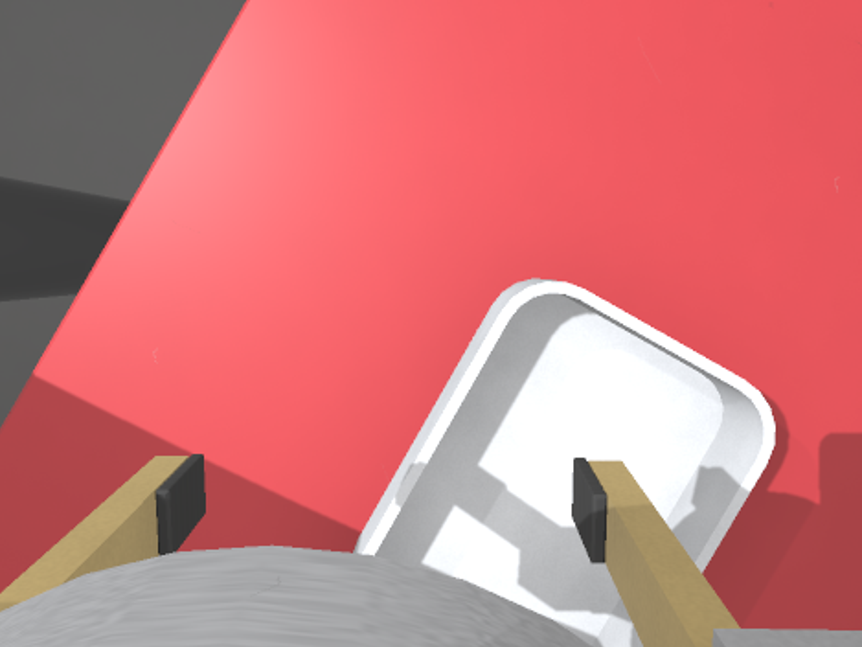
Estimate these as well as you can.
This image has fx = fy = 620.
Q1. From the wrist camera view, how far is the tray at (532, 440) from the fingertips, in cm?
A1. 10.0 cm.

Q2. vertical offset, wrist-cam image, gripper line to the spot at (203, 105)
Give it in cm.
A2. 8.7 cm up.

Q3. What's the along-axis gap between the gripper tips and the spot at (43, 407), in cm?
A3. 9.1 cm.

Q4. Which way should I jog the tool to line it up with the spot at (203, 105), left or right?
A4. Left.

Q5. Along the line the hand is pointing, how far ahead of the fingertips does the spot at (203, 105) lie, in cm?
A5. 10.0 cm.

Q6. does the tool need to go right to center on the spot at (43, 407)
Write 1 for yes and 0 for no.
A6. 0

